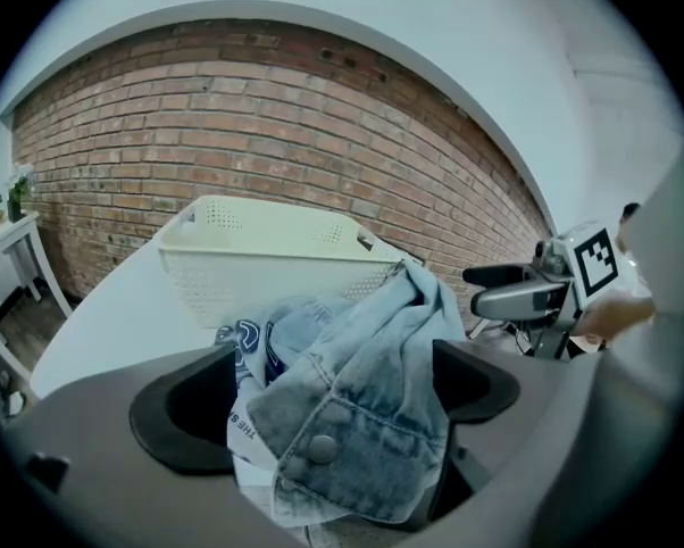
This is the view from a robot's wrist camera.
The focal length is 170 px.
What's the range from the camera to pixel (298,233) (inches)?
17 in or so.
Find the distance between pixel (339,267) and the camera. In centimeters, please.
About 22 cm.
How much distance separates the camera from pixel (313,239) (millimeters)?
About 447 mm from the camera.
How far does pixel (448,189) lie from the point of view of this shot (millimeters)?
625 mm, roughly.
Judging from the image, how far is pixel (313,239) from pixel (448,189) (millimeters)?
Around 628 mm.
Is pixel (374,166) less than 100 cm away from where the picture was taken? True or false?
True.
